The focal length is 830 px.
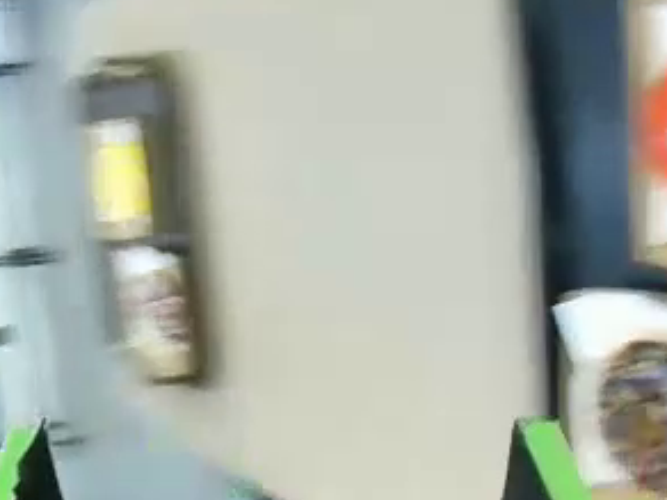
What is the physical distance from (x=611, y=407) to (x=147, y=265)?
0.630 m

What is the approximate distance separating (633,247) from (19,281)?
4236 millimetres

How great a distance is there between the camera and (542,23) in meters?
0.480

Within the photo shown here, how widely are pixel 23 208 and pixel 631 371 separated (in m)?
4.238

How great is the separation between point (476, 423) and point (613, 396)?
0.555 feet

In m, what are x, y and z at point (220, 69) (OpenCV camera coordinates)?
(-0.110, -0.177, 0.795)

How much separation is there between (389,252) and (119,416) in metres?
3.256

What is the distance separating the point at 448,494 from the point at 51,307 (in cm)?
385.7

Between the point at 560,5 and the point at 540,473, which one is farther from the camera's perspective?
the point at 560,5

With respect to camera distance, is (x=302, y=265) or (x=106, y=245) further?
(x=106, y=245)

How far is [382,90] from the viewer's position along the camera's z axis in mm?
608

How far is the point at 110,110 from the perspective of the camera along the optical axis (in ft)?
3.246

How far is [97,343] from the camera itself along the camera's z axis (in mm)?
3693

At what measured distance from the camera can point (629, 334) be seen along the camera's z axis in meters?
0.436

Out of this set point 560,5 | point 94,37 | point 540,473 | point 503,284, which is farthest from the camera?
point 94,37

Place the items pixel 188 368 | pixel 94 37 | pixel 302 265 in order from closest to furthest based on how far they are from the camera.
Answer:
1. pixel 302 265
2. pixel 188 368
3. pixel 94 37

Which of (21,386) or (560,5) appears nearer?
(560,5)

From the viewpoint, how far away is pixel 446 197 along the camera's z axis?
58.0 cm

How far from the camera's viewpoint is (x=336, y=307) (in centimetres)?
71.6

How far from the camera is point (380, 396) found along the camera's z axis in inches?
27.10

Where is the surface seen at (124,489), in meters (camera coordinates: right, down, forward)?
(-0.994, 1.167, 3.806)

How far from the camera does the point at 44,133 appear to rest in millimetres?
3806

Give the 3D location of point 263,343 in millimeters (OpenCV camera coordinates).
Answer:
(-69, 94, 823)
